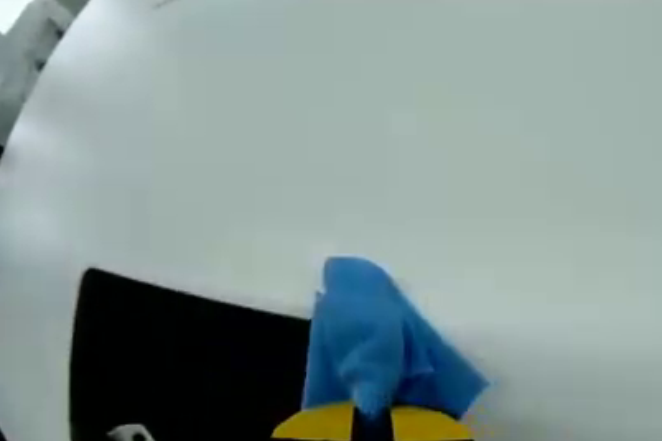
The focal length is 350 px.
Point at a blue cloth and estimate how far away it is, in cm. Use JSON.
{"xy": [377, 356], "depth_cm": 10.4}
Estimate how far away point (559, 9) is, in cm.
15.6
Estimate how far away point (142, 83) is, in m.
0.244
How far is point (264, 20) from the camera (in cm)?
21.7
